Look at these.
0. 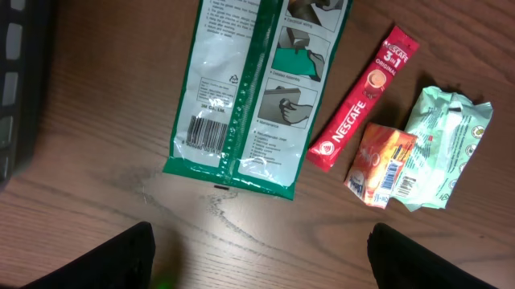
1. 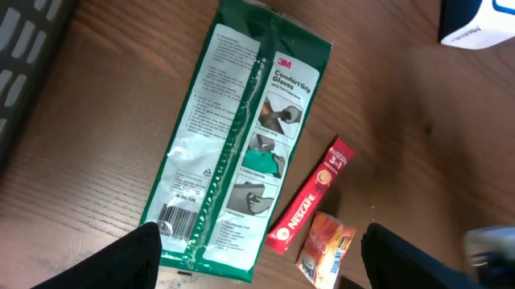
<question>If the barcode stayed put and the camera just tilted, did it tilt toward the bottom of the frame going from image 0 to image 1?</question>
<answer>no</answer>
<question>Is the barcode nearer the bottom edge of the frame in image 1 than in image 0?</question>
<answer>yes</answer>
